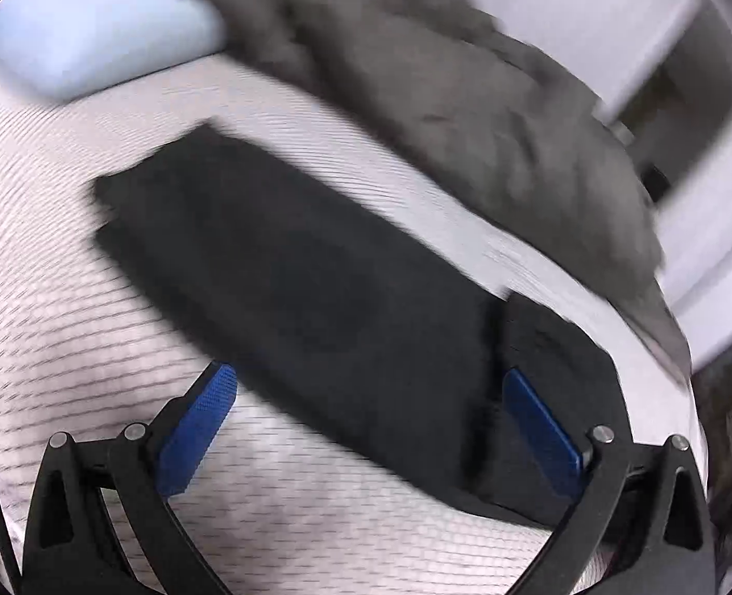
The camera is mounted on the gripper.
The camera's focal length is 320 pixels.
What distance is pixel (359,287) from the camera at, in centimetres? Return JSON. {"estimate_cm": 24.4}
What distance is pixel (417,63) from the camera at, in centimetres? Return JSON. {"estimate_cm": 42.8}
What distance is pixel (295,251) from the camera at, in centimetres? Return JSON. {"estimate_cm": 23.2}
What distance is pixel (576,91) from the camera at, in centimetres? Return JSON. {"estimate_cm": 46.2}
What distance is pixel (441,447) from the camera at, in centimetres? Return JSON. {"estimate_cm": 19.8}
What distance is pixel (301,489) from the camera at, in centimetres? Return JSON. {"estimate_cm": 15.5}
